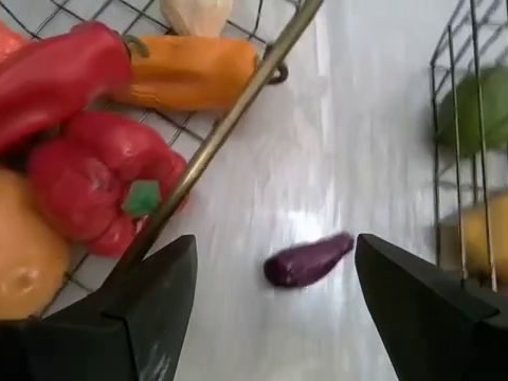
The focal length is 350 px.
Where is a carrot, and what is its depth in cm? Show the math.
Pixel: (187, 72)
Edge pixels: (186, 35), (186, 110)
Size in the image = 110 - 35 = 75 px
True size ≈ 4.5 cm
Distance from the camera = focal length × true size / size in the image = 350 × 4.5 / 75 = 21.0 cm
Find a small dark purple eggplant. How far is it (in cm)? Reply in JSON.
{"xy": [307, 262], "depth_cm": 19.5}
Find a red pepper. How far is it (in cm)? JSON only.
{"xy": [103, 181], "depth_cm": 16.4}
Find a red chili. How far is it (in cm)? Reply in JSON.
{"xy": [7, 101], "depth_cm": 15.4}
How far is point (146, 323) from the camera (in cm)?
6.7
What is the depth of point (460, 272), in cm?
20.7
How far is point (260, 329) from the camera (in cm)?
19.8
